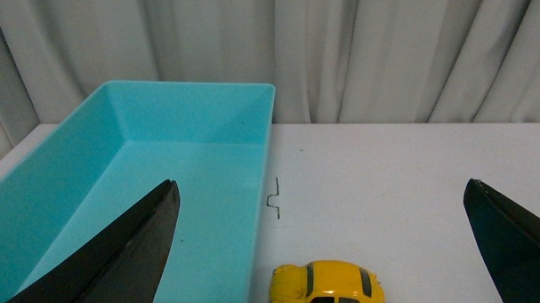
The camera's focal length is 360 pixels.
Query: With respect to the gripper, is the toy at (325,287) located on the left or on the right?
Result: From what I can see, right.
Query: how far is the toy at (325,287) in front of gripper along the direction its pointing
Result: 10.9cm along the approach axis.
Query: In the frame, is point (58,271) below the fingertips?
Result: Yes.
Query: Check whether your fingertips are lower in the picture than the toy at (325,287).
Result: No.
